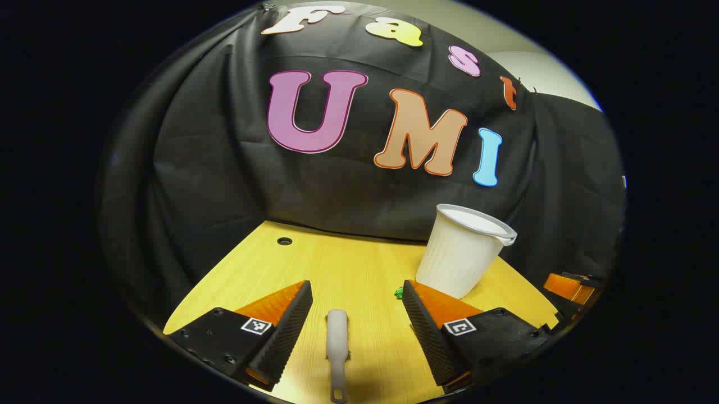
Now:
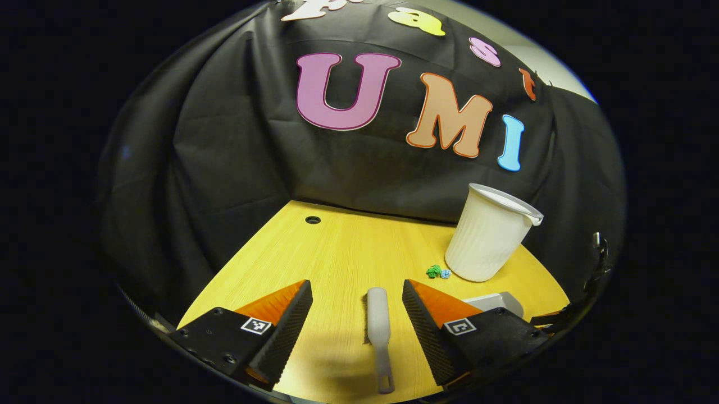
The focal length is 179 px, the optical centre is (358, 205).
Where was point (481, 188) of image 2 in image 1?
[451, 208]
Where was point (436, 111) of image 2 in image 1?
[406, 129]
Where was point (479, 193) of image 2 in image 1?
[446, 216]
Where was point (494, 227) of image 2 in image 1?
[463, 249]
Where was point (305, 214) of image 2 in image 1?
[278, 235]
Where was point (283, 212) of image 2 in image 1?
[256, 233]
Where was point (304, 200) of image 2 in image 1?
[277, 221]
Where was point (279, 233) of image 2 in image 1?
[250, 254]
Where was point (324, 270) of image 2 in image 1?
hidden
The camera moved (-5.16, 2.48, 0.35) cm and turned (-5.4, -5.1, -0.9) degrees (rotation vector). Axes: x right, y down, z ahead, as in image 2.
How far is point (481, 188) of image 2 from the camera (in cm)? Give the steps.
In image 1: (451, 208)
Lens distortion: too large to triangulate
Estimated depth ≈ 44.4 cm
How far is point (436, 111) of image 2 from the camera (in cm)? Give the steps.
In image 1: (406, 129)
Lens distortion: too large to triangulate
Estimated depth ≈ 46.2 cm
